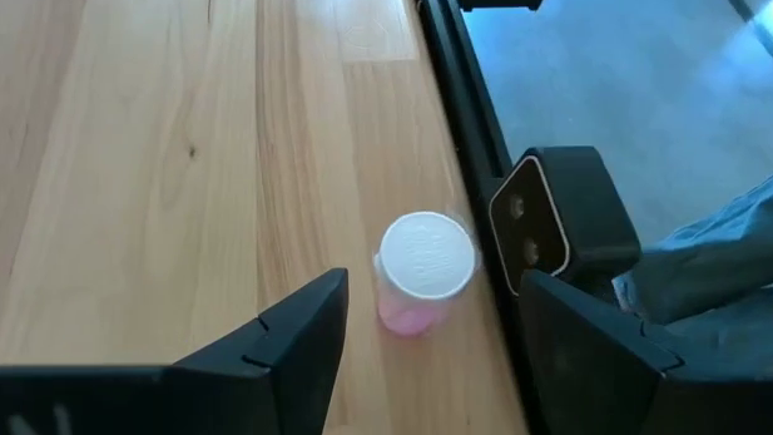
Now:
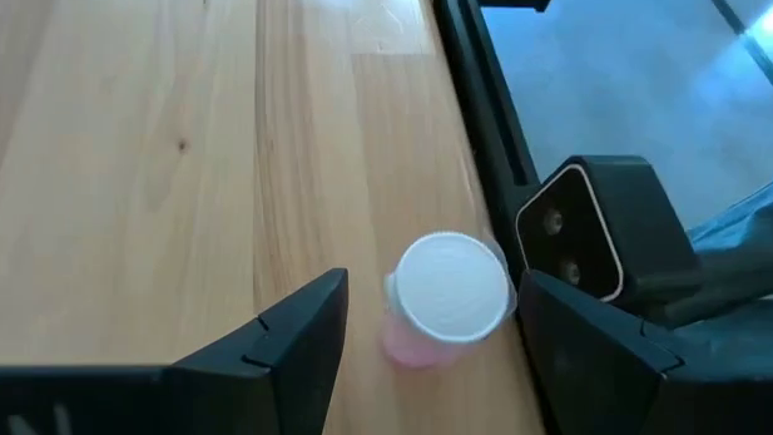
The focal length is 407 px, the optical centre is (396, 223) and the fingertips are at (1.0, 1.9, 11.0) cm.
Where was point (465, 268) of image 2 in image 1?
[439, 240]
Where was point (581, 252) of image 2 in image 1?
[538, 232]
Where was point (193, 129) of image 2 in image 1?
[201, 137]
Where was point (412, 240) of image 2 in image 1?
[393, 220]
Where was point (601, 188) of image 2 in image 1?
[552, 176]
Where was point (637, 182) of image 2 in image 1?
[585, 169]
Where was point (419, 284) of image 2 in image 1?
[400, 256]
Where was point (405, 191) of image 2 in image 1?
[391, 184]
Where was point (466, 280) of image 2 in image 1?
[440, 249]
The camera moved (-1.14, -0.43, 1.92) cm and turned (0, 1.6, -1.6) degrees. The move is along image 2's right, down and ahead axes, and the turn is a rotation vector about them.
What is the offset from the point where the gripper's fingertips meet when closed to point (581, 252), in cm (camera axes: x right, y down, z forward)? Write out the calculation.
Match in image 1: (538, 232)
Lens distortion: small
With the camera's turn undone = (538, 232) rotated by (0, -1.6, 1.6) degrees = (525, 236)
Disparity in x = 525 - 581 = -56 px
Pixels from centre = 525 - 396 = 129 px
Depth = (focal length * move right - pixels from centre * move ahead) / disparity = (407 * (-1.14) - 129 * 1.92) / (-56) = (-463.98 - 247.68) / (-56) = -711.66 / (-56) = 12.7 cm
Right of the camera = (x - centre x) * depth / focal length = (581 - 396) * 12.7 / 407 = 5.8 cm
Down from the camera = (y - centre y) * depth / focal length = (252 - 223) * 12.7 / 407 = 0.9 cm
Offset = (right, down, depth) - fingertips = (5.8, 0.9, 12.7) - (1.0, 1.9, 11.0) = (4.8, -1.0, 1.7) cm
Would closing now pinch that exact spot? no
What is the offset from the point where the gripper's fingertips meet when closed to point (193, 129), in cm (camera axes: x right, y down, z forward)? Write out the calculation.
Match in image 1: (201, 137)
Lens distortion: small
With the camera's turn undone = (201, 137) rotated by (0, -1.6, 1.6) degrees = (189, 130)
Disparity in x = 189 - 193 = -4 px, too small to triangulate
Estimated depth ≈ 17.7 cm
Right of the camera = (x - centre x) * depth / focal length = (193 - 396) * 17.7 / 407 = -8.8 cm
Down from the camera = (y - centre y) * depth / focal length = (129 - 223) * 17.7 / 407 = -4.1 cm
Offset = (right, down, depth) - fingertips = (-8.8, -4.1, 17.7) - (1.0, 1.9, 11.0) = (-9.8, -6.0, 6.7) cm
Would closing now pinch that exact spot? no
